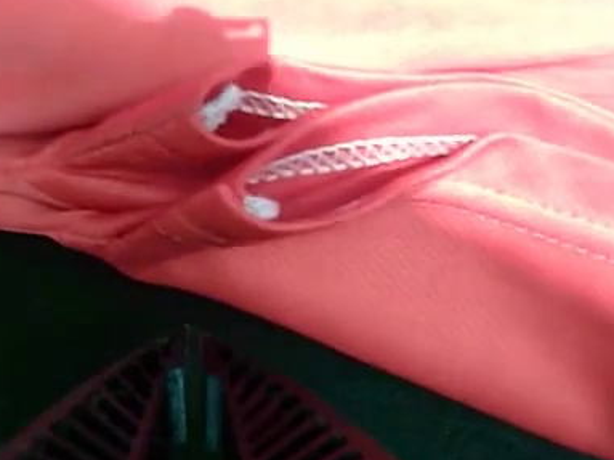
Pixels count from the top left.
closest to cam between pixel (8, 372) and pixel (10, 45)?
Pixel (10, 45)
closest to cam between pixel (47, 47) and pixel (544, 345)?
Pixel (47, 47)
How far is pixel (10, 45) from pixel (47, 47), in mm?
Approx. 6 millimeters
Range to pixel (26, 36), in mm?
Approx. 118 millimeters
Give me the direct distance from pixel (8, 372) to pixel (23, 177). Measure in mm.
Approx. 71 millimeters
Say the depth of pixel (441, 169). Measure in mm.
Approx. 132 millimeters
